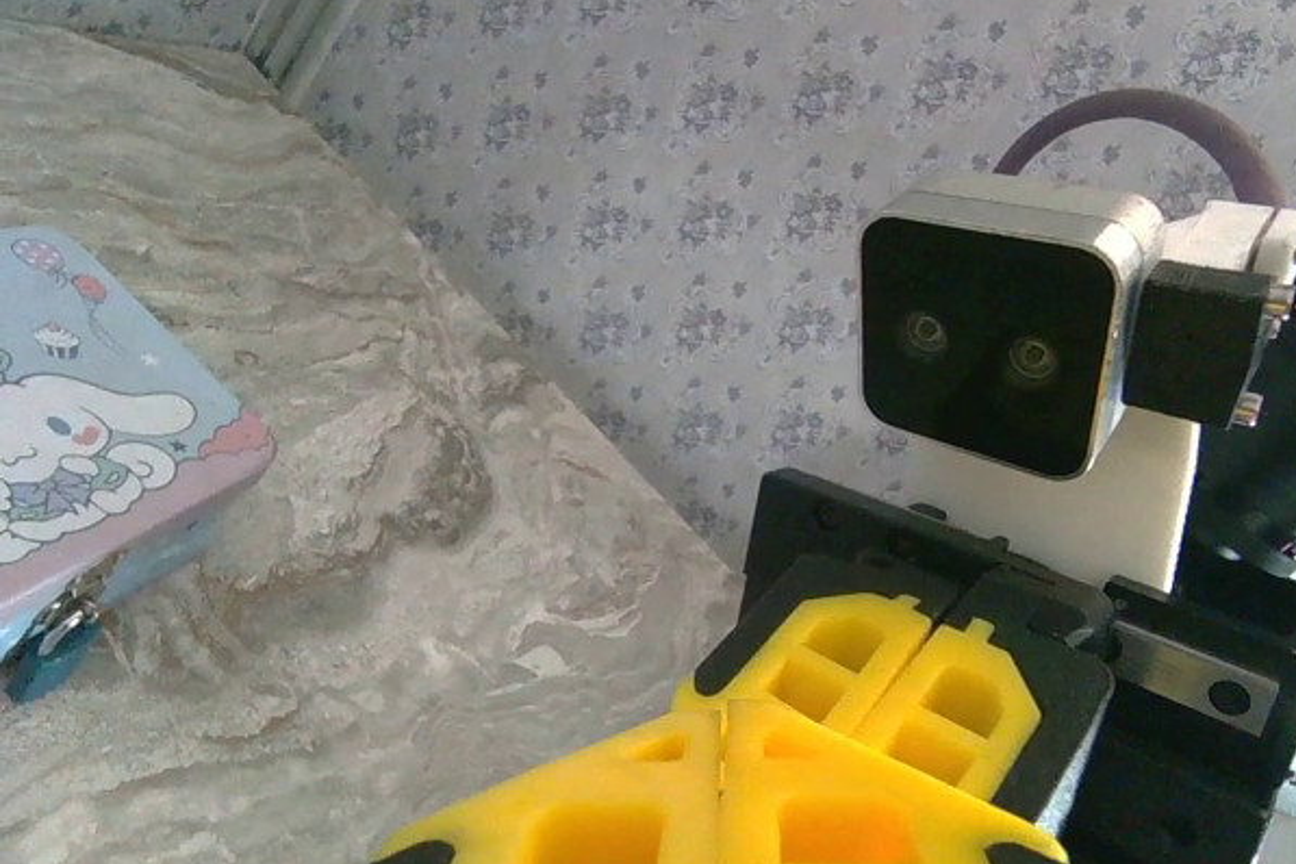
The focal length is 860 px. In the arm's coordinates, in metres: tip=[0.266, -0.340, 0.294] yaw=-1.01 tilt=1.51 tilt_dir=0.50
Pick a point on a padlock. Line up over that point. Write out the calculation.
Padlock: pixel (40, 648)
Going straight down, the gripper lands: below the image
Offset right in the image ≈ -0.089 m
Offset up in the image ≈ 0.141 m
Image right, in the arm's axes = (cos(yaw), sin(yaw)) = (cos(-1.01), sin(-1.01)) = (0.532, -0.847)
Image up, in the arm's axes = (-sin(yaw), cos(yaw)) = (0.847, 0.532)
Move = offset right × image right + offset up × image up = -0.089 × (0.532, -0.847) + 0.141 × (0.847, 0.532) = (0.072, 0.150) m
Target = tip + move = (0.266, -0.340) + (0.072, 0.150) = (0.338, -0.190) m
Length of the move = √(0.072² + 0.150²) = 0.166 m
Already lined up (within 0.02 m)? 0.166 ≥ 0.02, so no
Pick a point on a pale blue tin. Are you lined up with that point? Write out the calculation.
Pale blue tin: pixel (98, 435)
Going straight down, the gripper lands: below the image
Offset right in the image ≈ -0.116 m
Offset up in the image ≈ 0.187 m
Image right, in the arm's axes = (cos(yaw), sin(yaw)) = (cos(-1.01), sin(-1.01)) = (0.532, -0.847)
Image up, in the arm's axes = (-sin(yaw), cos(yaw)) = (0.847, 0.532)
Move = offset right × image right + offset up × image up = -0.116 × (0.532, -0.847) + 0.187 × (0.847, 0.532) = (0.097, 0.198) m
Target = tip + move = (0.266, -0.340) + (0.097, 0.198) = (0.363, -0.142) m
Length of the move = √(0.097² + 0.198²) = 0.220 m
Lined up (within 0.02 m)? 0.220 ≥ 0.02, so no
